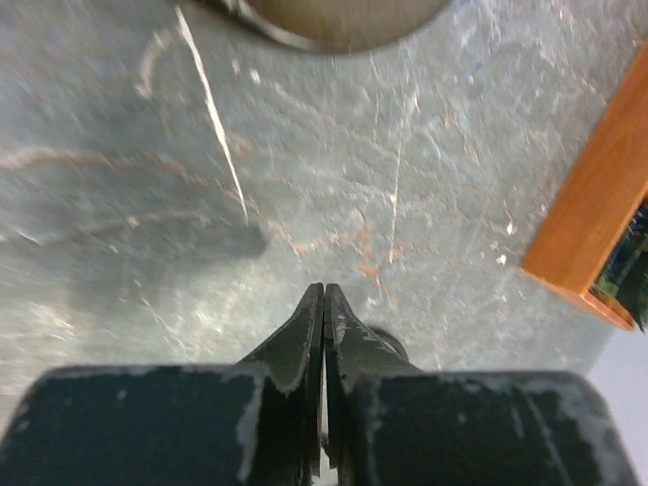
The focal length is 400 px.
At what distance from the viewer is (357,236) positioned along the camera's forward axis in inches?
7.28

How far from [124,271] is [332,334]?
7.4 cm

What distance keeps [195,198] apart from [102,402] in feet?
0.346

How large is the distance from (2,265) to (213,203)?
60mm

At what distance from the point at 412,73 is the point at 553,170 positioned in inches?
6.69

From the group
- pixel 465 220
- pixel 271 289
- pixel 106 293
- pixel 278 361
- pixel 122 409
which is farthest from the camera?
pixel 465 220

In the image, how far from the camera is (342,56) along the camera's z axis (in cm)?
14.3

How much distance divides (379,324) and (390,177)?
8.6cm

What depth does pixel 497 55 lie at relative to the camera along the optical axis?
0.639ft

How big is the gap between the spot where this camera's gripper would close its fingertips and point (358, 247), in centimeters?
4.5

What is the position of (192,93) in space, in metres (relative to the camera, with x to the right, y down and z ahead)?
(-0.041, -0.045, 0.118)

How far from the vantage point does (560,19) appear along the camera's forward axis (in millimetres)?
216

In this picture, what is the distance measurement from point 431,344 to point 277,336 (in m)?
0.199

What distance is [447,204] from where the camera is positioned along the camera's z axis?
0.217 meters

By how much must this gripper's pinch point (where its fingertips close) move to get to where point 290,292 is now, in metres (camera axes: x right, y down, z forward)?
(-0.015, 0.002, 0.023)

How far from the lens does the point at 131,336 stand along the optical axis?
135 millimetres

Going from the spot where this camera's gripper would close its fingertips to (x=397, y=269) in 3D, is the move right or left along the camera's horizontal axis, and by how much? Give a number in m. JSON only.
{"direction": "right", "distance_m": 0.039}

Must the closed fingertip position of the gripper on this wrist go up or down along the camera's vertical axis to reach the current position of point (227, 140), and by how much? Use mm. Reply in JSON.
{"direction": "up", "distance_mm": 53}

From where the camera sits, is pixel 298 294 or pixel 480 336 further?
pixel 480 336

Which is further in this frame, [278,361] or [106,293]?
[106,293]

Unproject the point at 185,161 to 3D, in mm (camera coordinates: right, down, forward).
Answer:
(-46, -25, 124)

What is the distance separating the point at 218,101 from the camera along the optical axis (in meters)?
0.123

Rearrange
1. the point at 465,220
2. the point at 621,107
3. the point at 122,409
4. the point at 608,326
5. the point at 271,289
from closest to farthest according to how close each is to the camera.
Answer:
the point at 122,409 < the point at 271,289 < the point at 465,220 < the point at 621,107 < the point at 608,326

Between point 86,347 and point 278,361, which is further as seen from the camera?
point 86,347

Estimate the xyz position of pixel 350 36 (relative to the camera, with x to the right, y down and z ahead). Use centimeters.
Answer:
(0.6, -6.2, 11.8)

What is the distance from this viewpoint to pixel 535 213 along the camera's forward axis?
0.947 feet

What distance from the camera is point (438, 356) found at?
0.285 m
